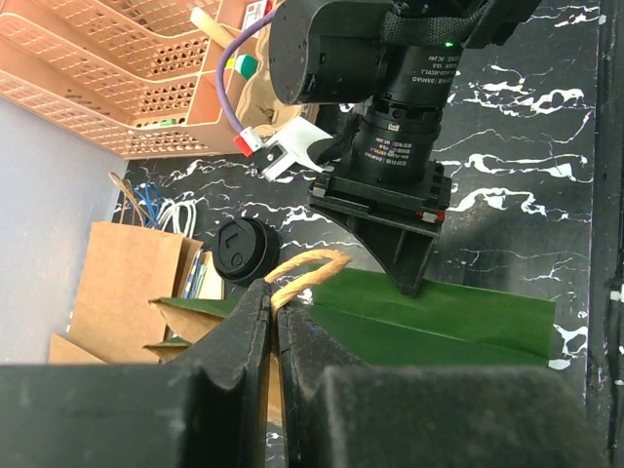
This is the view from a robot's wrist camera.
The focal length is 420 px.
Q: Which of point [275, 443] or point [523, 318] is the shorter distance from the camera?
(1) point [523, 318] (2) point [275, 443]
A: 1
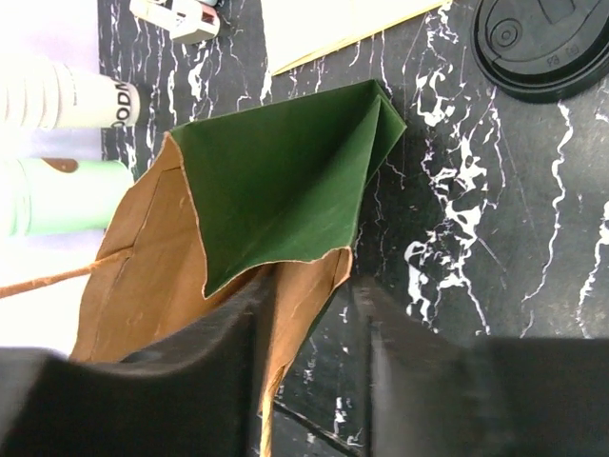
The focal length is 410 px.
Q: Which of point [592, 112] or point [489, 395] is the shorter distance from the camera?
(1) point [489, 395] (2) point [592, 112]
A: 1
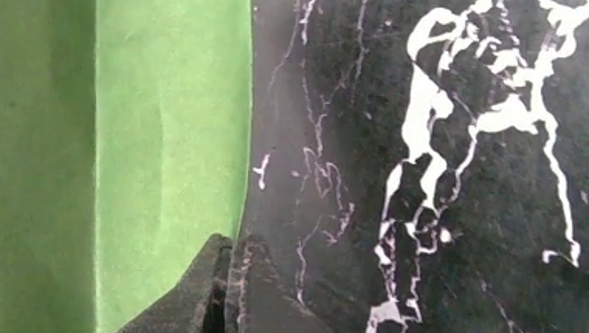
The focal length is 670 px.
Q: Which of point [262, 53] or point [558, 33] is the shorter distance from the camera?
(1) point [262, 53] (2) point [558, 33]
A: 2
